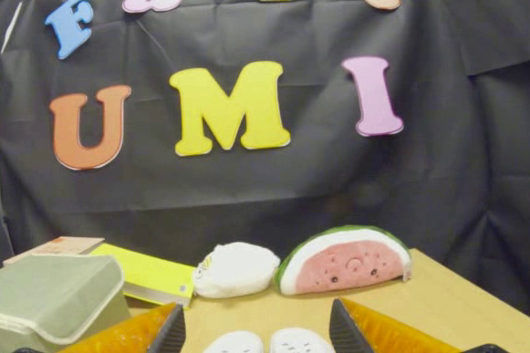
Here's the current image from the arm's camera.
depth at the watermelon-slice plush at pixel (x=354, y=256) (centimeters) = 55.7
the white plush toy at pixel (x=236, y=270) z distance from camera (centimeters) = 57.3
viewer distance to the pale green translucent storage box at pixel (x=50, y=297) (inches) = 10.2
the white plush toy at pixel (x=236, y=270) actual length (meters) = 0.190
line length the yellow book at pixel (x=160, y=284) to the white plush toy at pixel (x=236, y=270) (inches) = 6.6
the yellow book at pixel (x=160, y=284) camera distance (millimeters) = 559
